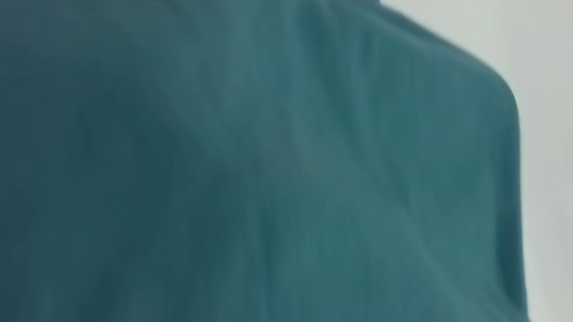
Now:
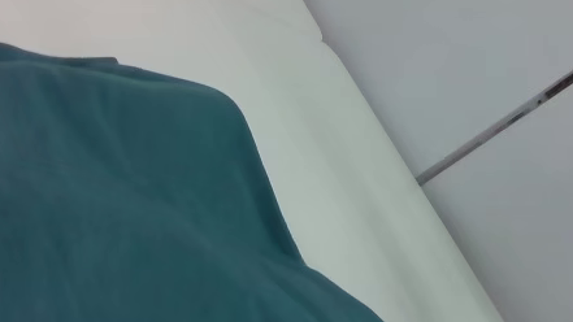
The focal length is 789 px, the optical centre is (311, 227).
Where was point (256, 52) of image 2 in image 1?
[513, 24]
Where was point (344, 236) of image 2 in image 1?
[548, 268]
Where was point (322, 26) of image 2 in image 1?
out of view
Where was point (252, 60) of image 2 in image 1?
[508, 32]
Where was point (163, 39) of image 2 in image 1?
out of view
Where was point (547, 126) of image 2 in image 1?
out of view
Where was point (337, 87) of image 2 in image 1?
out of view
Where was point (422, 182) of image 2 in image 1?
out of view
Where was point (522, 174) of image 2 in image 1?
out of view
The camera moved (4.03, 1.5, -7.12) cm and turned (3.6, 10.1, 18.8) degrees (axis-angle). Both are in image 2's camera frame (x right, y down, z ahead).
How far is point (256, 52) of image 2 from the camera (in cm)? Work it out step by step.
In image 1: (513, 24)
Lens distortion: small
Without the rotation = (513, 24) rotated by (-3.6, -10.1, -18.8) degrees = (305, 49)
Disparity in x = 305 - 256 = 49 px
Pixels from centre = 305 - 311 = -6 px
Depth = (focal length × move right - pixels from centre × move ahead) / disparity = (789 × 4.03 - (-6) × (-7.12)) / 49 = (3179.67 - 42.72) / 49 = 3136.95 / 49 = 64.0 cm
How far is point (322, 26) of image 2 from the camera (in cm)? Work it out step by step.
In image 1: out of view, so can't triangulate
Estimated depth ≈ 89.4 cm
